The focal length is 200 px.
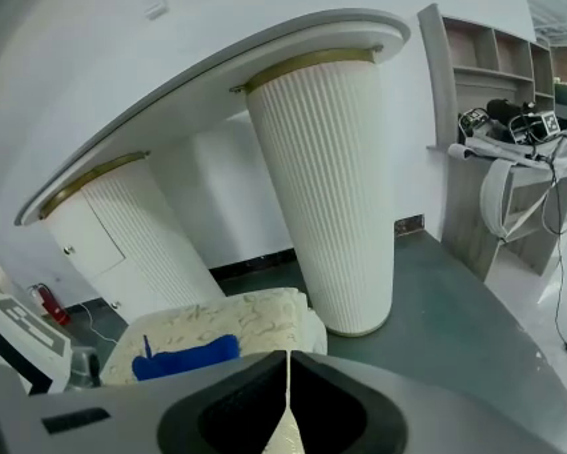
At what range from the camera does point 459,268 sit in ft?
2.12

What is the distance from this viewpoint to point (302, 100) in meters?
0.30

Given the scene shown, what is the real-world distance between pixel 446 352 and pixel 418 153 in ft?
2.60

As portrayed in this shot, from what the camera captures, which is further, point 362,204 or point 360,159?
point 362,204

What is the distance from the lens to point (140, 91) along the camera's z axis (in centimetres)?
25.2

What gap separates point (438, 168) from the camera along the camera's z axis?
0.81 m

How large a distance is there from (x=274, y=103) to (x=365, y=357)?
26.50 inches

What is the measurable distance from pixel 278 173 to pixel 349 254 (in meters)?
0.24

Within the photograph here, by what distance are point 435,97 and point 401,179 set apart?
1.296 ft

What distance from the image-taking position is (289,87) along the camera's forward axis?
29.2 centimetres

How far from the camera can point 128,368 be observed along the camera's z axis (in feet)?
0.67

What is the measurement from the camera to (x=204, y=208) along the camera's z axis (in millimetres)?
904

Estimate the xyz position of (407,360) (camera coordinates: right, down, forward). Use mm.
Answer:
(359, 373, 442)

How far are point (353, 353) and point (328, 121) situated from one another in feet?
2.00

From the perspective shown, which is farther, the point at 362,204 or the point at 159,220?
the point at 159,220

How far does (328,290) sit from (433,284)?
0.47 metres

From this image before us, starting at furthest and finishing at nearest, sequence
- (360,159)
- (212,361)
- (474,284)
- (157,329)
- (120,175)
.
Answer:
(474,284) > (120,175) > (360,159) > (157,329) > (212,361)

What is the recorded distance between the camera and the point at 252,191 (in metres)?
0.88

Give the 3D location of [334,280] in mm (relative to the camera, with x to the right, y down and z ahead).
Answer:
(130, 133, 486)

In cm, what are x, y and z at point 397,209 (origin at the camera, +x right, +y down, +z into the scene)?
(55.0, -9.3, 90.1)

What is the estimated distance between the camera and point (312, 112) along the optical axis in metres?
0.31

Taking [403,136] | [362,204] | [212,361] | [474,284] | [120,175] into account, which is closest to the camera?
[212,361]

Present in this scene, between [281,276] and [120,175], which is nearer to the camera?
[120,175]
